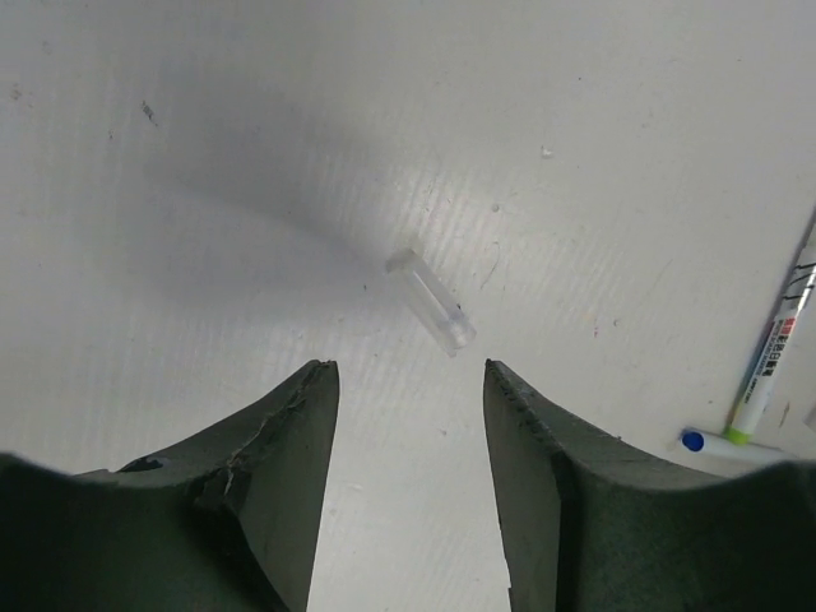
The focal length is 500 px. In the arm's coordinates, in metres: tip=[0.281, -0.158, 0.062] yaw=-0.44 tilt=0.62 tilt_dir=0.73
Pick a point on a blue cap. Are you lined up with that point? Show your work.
Blue cap: pixel (692, 440)
Going straight down, the gripper lands at: (377, 320)
Gap right in the image ≈ 0.156 m
Gap up in the image ≈ -0.073 m
Image right, in the arm's axes = (cos(yaw), sin(yaw)) = (cos(-0.44), sin(-0.44)) = (0.905, -0.426)
Image up, in the arm's axes = (-sin(yaw), cos(yaw)) = (0.426, 0.905)
Move = gap right × image right + gap up × image up = 0.156 × (0.905, -0.426) + (-0.073) × (0.426, 0.905) = (0.110, -0.133) m
Goal = tip + move = (0.281, -0.158) + (0.110, -0.133) = (0.391, -0.291) m
Length of the move = √(0.110² + (-0.133)²) = 0.173 m
Lined up (within 0.02 m)? 0.173 ≥ 0.02, so no
